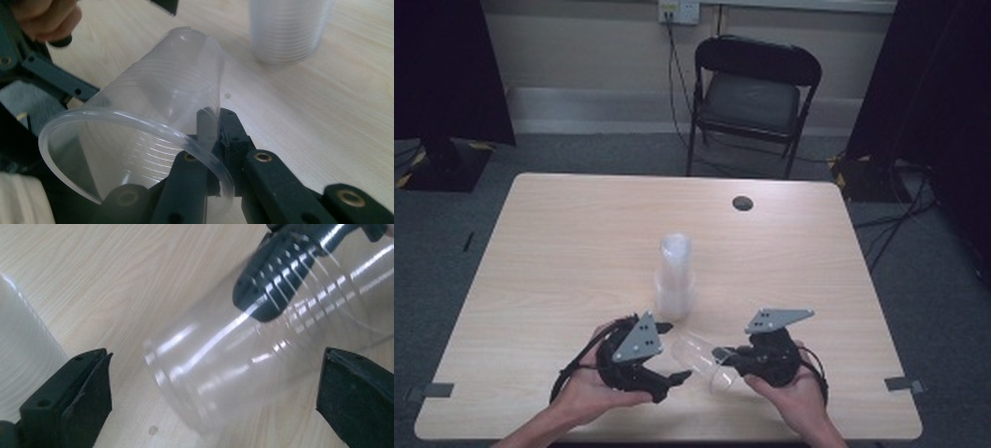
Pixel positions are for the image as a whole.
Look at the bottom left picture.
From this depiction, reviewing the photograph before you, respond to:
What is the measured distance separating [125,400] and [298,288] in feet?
0.465

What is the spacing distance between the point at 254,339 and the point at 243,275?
1.20 inches

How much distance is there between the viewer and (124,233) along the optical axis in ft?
1.175

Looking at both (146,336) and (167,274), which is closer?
(146,336)

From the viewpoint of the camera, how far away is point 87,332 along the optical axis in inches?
9.87

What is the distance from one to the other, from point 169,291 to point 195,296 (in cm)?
2.7

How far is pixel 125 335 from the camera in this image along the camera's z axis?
24.5 cm

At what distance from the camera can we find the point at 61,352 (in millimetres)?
188

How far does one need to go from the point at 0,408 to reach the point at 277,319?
0.150m

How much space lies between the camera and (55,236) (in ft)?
1.203

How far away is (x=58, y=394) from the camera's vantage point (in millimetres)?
68

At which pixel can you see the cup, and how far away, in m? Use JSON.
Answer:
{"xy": [276, 340], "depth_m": 0.125}

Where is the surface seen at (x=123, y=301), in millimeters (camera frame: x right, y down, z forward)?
(-71, -33, 274)

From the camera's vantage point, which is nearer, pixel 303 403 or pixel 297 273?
pixel 297 273

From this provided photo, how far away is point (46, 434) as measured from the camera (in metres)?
0.063

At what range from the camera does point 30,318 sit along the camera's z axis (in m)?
0.156

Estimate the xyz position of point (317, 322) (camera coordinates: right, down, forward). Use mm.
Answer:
(50, -6, 122)

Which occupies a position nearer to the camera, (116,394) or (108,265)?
(116,394)
